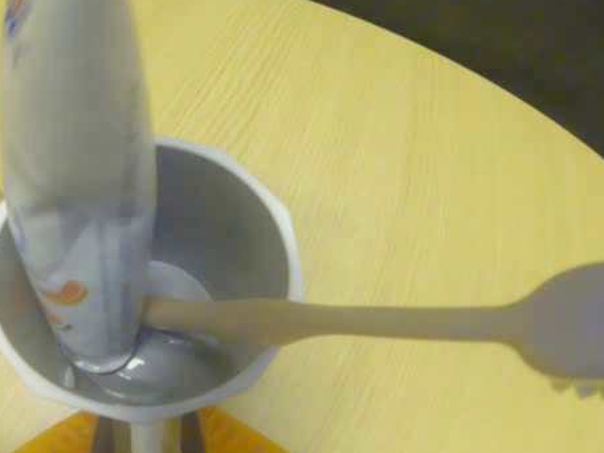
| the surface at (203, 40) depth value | 11.8 in |
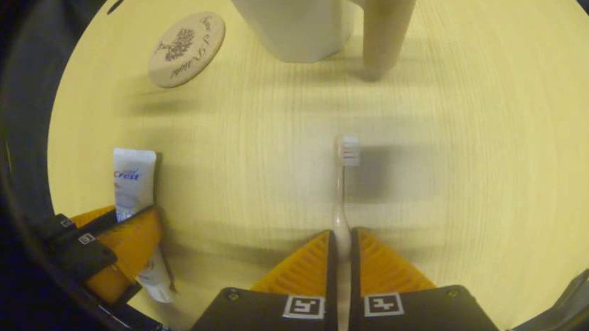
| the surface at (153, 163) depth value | 6.8 in |
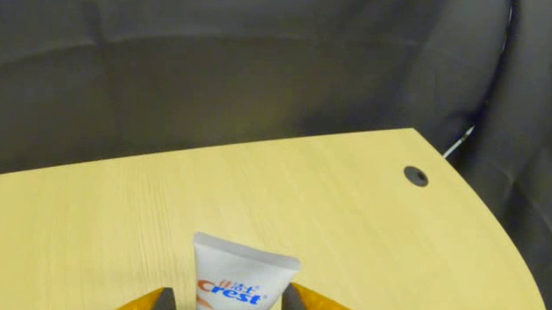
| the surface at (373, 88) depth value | 20.8 in |
